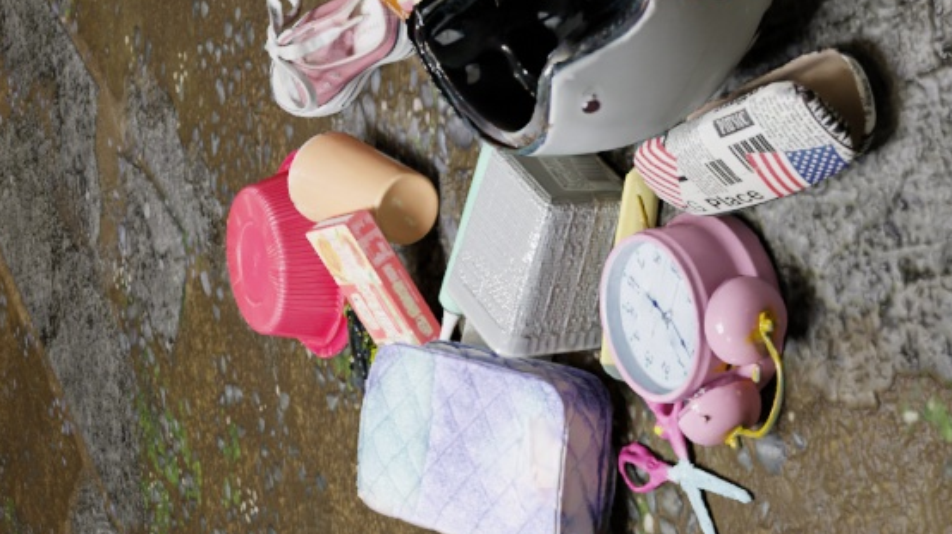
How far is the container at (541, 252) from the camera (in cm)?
103.2
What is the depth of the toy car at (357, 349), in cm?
133.7
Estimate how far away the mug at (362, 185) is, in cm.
126.7
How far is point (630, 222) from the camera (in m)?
0.98
